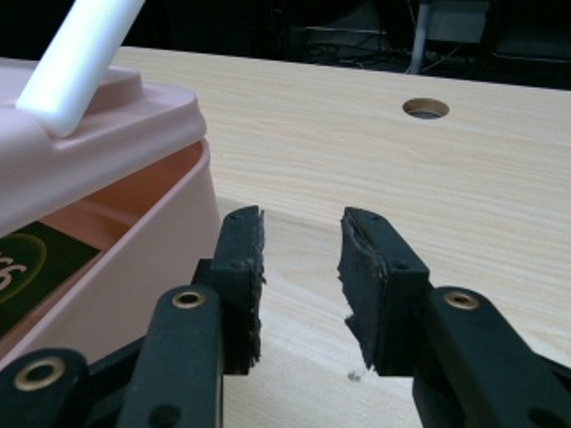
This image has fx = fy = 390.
Need the closer of the point at 107,213 and the point at 232,355 to the camera. Tell me briefly.
Answer:
Going with the point at 232,355.
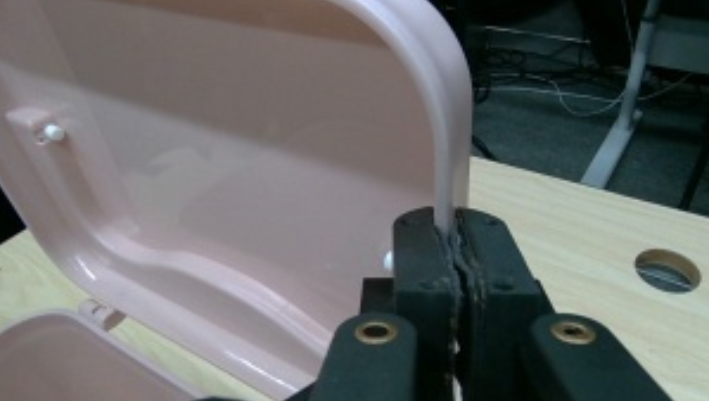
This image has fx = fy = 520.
Need the closer of the point at 584,338 and the point at 39,271 to the camera. Tell me briefly.
Answer:
Going with the point at 584,338.
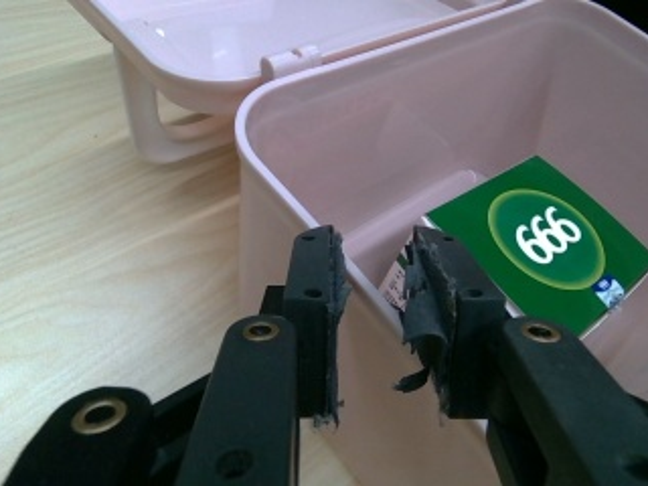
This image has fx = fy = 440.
Need the closer of the point at 329,399 and the point at 134,314 to the camera. Tell me briefly.
Answer:
Going with the point at 329,399.
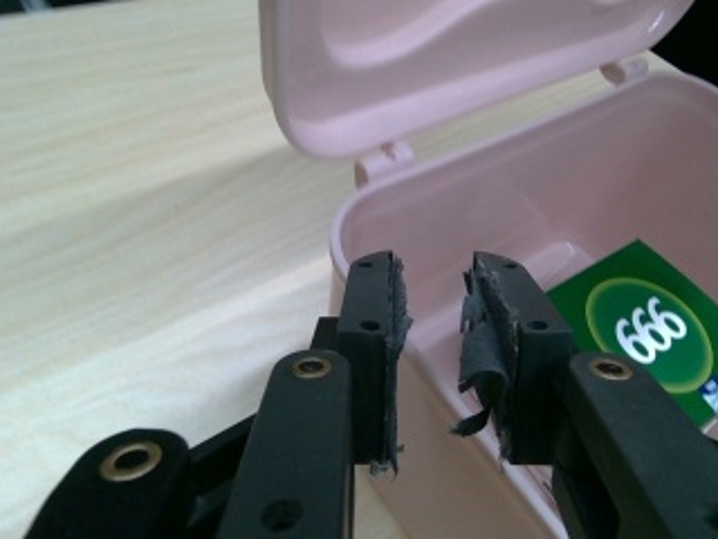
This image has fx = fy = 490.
Need the closer of the point at 52,403 and the point at 120,209 to the camera. Tell me briefly.
Answer:
Going with the point at 52,403.
